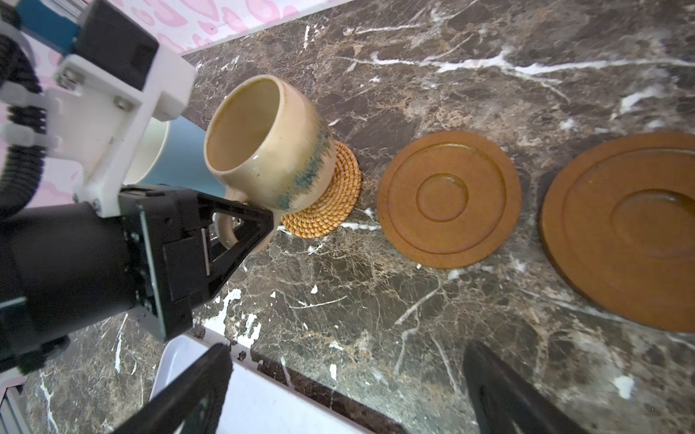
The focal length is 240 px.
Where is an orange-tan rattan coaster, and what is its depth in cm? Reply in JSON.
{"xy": [330, 210], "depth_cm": 25.1}
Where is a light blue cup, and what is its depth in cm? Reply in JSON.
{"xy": [180, 158], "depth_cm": 23.3}
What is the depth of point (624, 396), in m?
0.138
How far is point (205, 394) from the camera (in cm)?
7.9
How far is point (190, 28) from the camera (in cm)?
49.6
